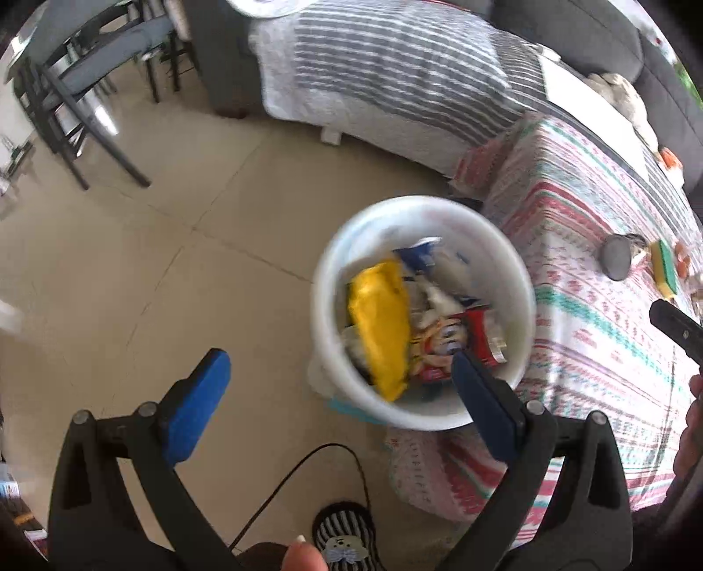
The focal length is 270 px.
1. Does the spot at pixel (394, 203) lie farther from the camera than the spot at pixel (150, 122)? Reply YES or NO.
NO
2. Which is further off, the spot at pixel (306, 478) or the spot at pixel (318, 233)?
The spot at pixel (318, 233)
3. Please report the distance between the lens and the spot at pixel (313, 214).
Around 56.8 centimetres
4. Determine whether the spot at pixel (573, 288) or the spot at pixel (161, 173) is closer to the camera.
The spot at pixel (573, 288)
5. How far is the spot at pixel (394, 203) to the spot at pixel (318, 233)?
Around 35.3 centimetres
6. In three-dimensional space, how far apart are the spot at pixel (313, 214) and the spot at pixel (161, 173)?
Around 49.4 centimetres
